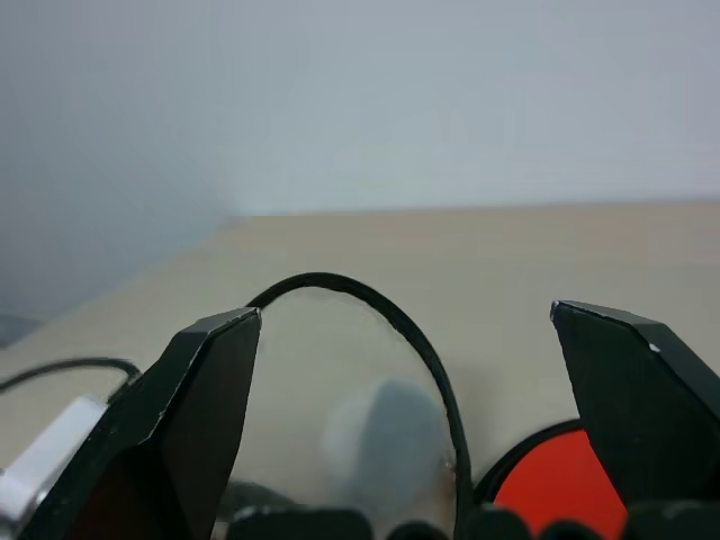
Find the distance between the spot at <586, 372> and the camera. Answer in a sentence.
The spot at <586, 372> sits 3 in from the camera.
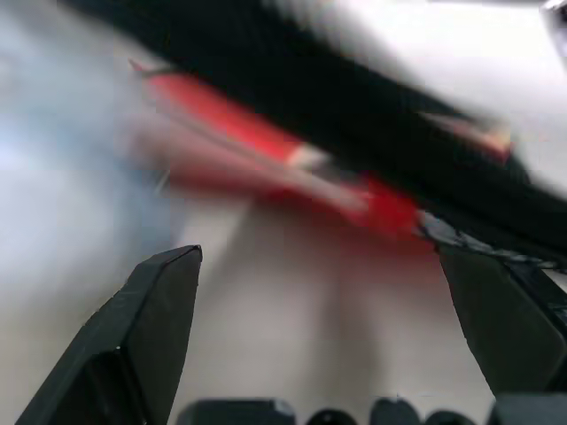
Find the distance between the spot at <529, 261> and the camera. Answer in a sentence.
The spot at <529, 261> sits 3 in from the camera.
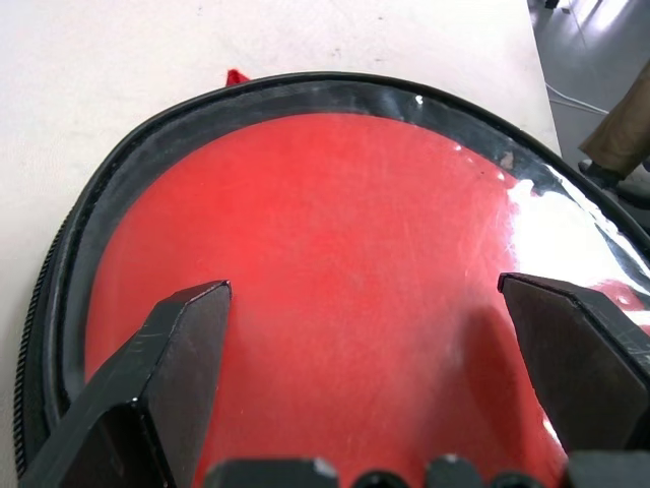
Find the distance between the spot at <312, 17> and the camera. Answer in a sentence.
The spot at <312, 17> sits 9 in from the camera.
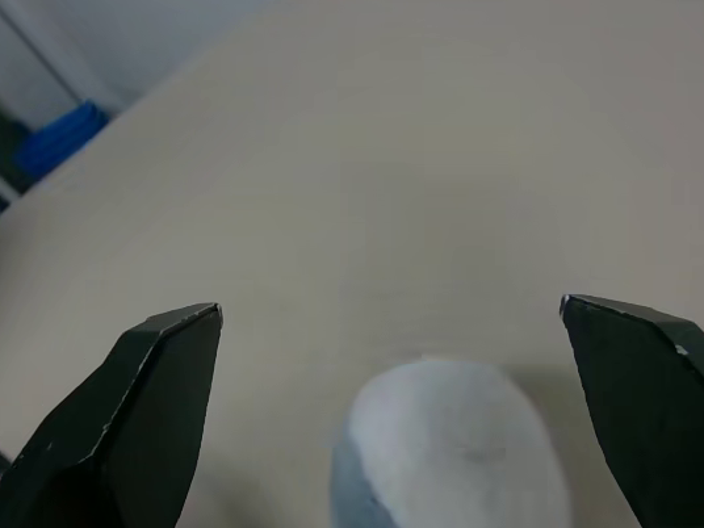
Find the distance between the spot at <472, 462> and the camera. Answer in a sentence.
The spot at <472, 462> sits 5 in from the camera.
